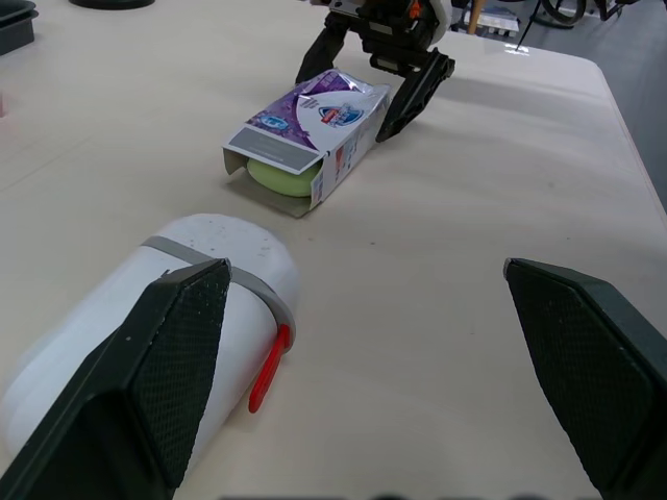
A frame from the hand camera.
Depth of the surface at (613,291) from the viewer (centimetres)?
The surface at (613,291) sits about 7.5 centimetres away.
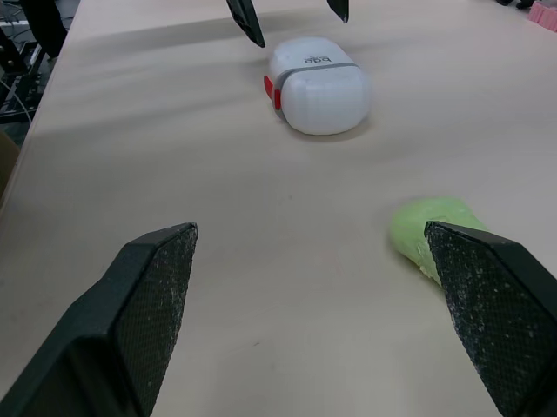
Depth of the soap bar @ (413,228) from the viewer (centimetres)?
The soap bar @ (413,228) sits about 15.4 centimetres away.
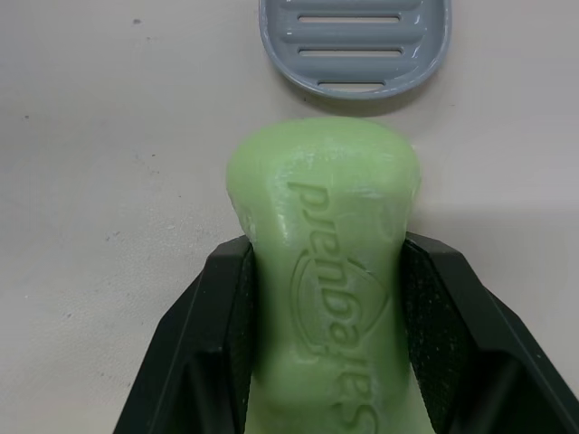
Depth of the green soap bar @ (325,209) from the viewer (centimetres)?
The green soap bar @ (325,209) sits about 8.1 centimetres away.
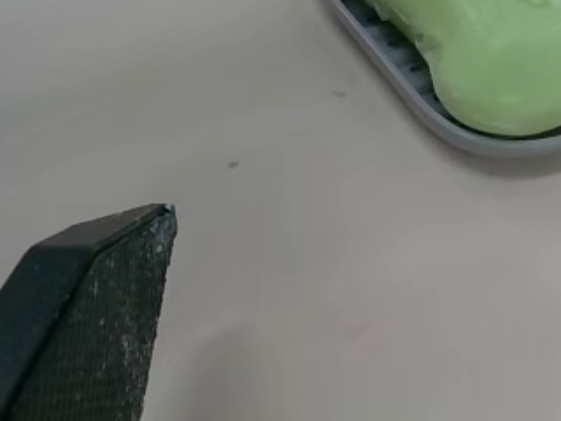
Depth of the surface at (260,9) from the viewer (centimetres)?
The surface at (260,9) sits about 19.5 centimetres away.
